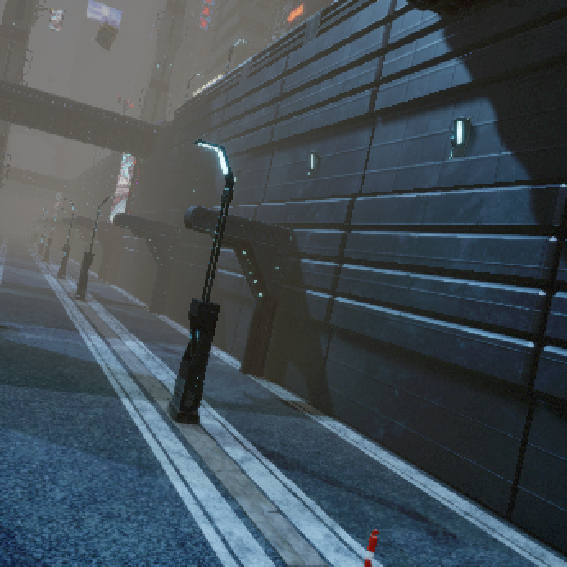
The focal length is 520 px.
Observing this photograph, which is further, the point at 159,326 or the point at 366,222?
the point at 159,326

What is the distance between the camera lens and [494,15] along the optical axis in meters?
11.9

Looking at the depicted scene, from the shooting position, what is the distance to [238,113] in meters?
23.7

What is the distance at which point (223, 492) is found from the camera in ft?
26.3

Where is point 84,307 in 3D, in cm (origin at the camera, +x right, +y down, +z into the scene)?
(-951, 111, 2373)

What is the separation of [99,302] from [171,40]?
40980 mm

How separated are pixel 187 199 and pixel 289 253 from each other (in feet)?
42.1

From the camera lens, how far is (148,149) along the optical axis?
120 feet

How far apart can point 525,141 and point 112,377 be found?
408 inches

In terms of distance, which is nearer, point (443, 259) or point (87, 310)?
point (443, 259)

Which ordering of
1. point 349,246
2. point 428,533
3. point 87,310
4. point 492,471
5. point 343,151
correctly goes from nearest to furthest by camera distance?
point 428,533, point 492,471, point 349,246, point 343,151, point 87,310

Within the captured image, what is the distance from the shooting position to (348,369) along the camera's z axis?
14.3 meters

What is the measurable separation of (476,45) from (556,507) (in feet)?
30.4

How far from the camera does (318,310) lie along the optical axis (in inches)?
612

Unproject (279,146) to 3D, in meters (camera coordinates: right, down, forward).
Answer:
(-0.27, -5.26, 20.00)

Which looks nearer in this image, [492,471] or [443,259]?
[492,471]

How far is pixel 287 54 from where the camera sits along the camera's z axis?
853 inches

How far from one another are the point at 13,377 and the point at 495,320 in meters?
9.74

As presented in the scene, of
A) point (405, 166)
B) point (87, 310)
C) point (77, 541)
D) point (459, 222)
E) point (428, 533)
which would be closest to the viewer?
point (77, 541)

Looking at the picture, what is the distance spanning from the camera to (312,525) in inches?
305

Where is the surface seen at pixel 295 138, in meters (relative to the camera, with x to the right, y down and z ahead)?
(0.32, -5.20, 18.74)

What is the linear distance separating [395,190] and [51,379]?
9.60m

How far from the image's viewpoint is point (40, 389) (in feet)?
33.9
